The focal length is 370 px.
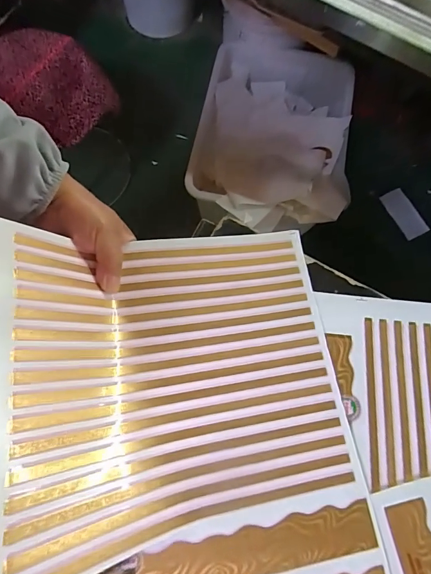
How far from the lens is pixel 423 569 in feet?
1.14

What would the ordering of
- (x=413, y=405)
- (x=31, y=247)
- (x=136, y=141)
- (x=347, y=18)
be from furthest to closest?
(x=136, y=141) → (x=347, y=18) → (x=413, y=405) → (x=31, y=247)

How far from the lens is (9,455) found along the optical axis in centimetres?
24.5

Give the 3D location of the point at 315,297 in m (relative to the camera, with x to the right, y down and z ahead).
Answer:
(0.105, 0.010, 0.394)

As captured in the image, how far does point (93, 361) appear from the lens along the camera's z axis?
31.4 cm

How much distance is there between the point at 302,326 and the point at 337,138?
2.734 ft

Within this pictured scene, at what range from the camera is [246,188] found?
1020 millimetres

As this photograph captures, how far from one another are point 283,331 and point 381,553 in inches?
7.76

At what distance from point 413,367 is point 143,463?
276mm

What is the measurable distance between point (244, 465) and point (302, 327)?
0.14 meters

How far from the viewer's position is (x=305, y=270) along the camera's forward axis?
400mm

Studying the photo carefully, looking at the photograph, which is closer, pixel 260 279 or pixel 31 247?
pixel 31 247

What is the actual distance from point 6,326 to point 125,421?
12.3 cm

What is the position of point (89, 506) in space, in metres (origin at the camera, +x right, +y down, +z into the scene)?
(-0.089, 0.153, 0.276)

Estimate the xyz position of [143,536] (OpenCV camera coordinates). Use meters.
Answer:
(-0.054, 0.184, 0.295)

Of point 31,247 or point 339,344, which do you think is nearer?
point 31,247

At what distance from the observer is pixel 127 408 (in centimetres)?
32.2

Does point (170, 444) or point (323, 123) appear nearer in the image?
point (170, 444)

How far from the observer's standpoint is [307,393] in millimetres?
366

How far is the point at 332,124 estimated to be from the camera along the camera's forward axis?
3.449 ft

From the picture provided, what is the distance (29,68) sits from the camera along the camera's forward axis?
0.86 metres

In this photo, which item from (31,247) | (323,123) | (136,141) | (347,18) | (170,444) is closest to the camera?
(31,247)

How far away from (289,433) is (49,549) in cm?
20.4
